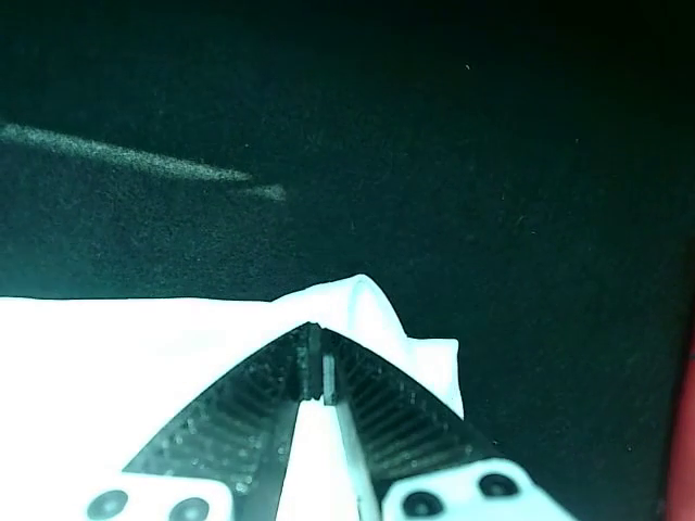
I need the actual distance from point <673, 159> to point <605, 369>, not the on-screen one. Report lengths in centimetres. Answer in a sentence.
I get 8.6cm.
How distant is point <621, 148> from point <19, 221> in centimetres? Tell me briefly.
~24.5cm
Say the depth of point <206, 229>. Report lengths in centimetres. Answer in a sentence.
It's 20.1cm away.
